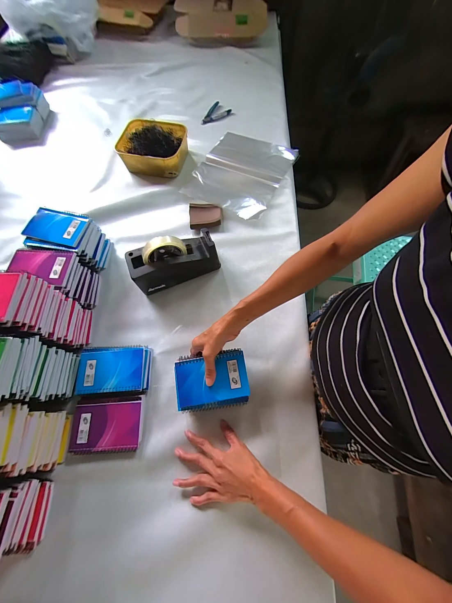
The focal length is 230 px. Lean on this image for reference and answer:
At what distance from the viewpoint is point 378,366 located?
0.30 m

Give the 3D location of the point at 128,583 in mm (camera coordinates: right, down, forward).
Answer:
(-158, 456, 376)

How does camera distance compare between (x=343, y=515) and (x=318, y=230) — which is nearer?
(x=343, y=515)

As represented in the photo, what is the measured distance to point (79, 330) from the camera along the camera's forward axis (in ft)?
1.69

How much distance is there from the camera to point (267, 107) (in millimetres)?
876

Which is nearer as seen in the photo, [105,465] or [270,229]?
[105,465]

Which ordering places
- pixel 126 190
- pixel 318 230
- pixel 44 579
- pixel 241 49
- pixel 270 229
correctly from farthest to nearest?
pixel 318 230, pixel 241 49, pixel 126 190, pixel 270 229, pixel 44 579

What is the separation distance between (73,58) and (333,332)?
1496mm

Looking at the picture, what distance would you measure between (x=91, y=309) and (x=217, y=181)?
0.50 metres

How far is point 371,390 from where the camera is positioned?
1.033 ft

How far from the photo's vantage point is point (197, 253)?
1.787ft

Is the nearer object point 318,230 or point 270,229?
point 270,229

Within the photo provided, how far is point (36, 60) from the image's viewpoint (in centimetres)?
92.4

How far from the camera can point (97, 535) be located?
40.5 centimetres

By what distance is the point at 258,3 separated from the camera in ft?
3.47

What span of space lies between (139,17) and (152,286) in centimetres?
138.0

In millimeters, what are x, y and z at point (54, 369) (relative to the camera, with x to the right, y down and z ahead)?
(-328, 131, 444)

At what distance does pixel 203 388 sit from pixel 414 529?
1290 mm

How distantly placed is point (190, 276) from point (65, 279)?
0.27 meters

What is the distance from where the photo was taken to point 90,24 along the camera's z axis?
0.99 m

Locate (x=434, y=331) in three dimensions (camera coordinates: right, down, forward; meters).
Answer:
(0.170, 0.025, 0.190)

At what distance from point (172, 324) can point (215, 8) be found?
1.41m

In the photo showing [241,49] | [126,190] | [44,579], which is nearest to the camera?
[44,579]
